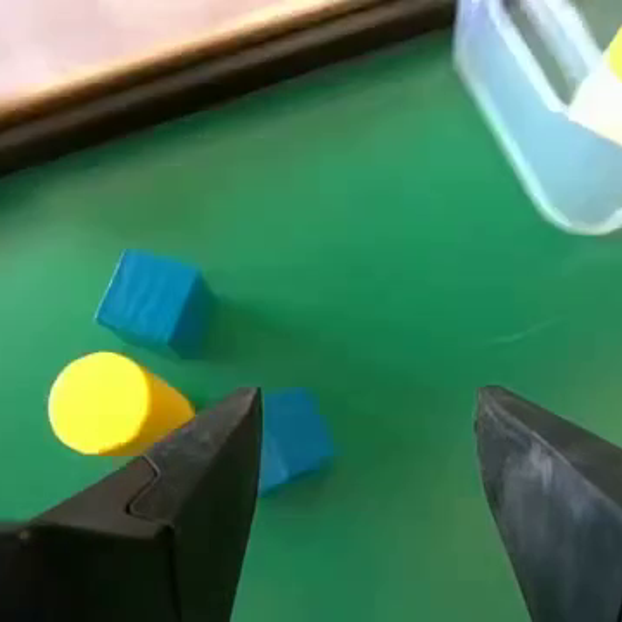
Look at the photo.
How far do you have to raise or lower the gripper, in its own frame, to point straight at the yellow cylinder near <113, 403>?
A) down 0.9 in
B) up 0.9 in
A)

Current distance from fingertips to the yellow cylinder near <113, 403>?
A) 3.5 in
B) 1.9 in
A)

